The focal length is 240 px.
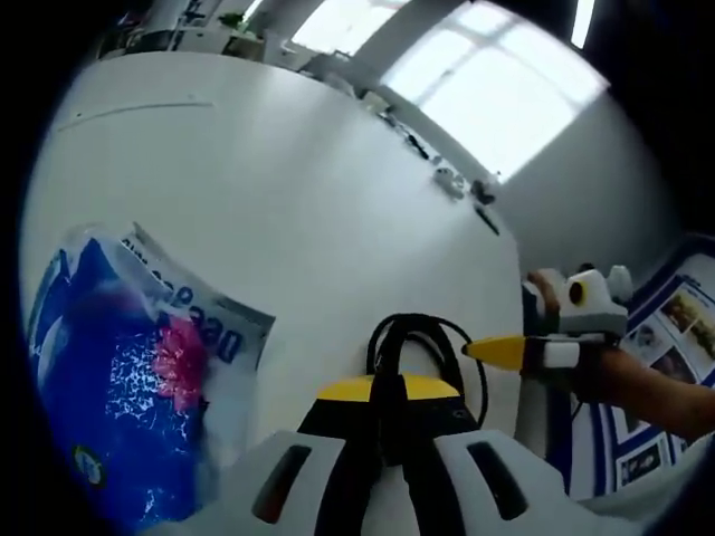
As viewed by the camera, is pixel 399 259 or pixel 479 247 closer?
pixel 399 259

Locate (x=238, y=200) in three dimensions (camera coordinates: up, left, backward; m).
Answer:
(0.059, 0.112, -0.158)

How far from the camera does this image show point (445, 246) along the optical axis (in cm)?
37.1

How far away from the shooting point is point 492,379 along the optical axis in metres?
0.234

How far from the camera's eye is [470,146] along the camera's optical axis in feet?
6.103

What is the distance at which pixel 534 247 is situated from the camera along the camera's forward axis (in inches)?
74.55

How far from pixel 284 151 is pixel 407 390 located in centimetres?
28.0

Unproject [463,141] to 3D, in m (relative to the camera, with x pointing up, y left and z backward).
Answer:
(1.255, -0.780, -1.873)

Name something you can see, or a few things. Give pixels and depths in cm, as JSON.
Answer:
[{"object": "big white desk", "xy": [279, 212], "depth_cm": 18.0}]

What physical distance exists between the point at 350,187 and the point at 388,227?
0.241ft

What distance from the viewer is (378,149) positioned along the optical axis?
501 mm

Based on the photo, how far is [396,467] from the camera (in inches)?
4.15

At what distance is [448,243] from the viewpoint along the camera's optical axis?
1.274 ft

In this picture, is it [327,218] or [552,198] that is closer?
[327,218]

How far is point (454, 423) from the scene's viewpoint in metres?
0.064

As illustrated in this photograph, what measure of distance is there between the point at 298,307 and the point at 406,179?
414 millimetres

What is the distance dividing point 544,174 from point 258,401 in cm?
237.3

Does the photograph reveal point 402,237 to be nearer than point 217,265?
No
